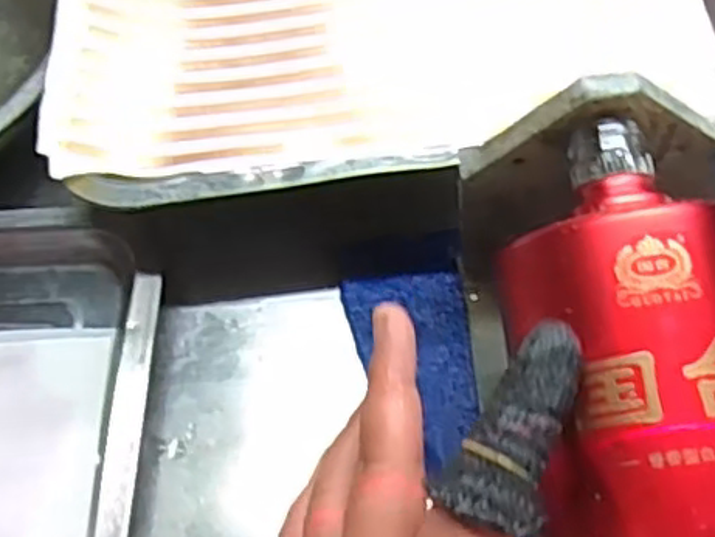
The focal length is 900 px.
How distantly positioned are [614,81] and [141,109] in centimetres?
20.3

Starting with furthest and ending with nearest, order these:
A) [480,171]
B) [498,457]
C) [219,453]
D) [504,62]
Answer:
[504,62] > [219,453] > [480,171] > [498,457]

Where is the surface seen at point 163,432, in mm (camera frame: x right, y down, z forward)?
(-78, 66, 375)

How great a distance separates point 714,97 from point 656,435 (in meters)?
0.201

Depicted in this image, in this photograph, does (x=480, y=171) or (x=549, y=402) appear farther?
(x=480, y=171)

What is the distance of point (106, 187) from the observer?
0.358 meters

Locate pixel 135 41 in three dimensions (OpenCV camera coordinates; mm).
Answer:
(-99, -101, 402)

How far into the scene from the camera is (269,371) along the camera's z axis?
1.280 ft

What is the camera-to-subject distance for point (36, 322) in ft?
1.322

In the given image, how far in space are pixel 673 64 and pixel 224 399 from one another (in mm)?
244

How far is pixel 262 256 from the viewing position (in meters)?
0.409

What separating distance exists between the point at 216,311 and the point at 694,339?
9.11 inches

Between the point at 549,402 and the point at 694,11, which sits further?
the point at 694,11

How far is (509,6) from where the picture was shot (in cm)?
42.1

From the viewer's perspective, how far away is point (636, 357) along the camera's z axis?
0.753 ft

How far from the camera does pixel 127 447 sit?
36.0cm

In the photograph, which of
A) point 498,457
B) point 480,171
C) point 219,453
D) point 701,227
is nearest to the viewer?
point 498,457

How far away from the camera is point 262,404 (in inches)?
15.08

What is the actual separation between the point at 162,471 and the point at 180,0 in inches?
8.30

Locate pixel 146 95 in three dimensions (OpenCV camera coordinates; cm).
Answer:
(-9.0, -7.4, 38.7)

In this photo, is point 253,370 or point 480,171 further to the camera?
point 253,370

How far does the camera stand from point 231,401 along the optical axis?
0.384 meters

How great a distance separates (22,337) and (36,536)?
0.087 metres
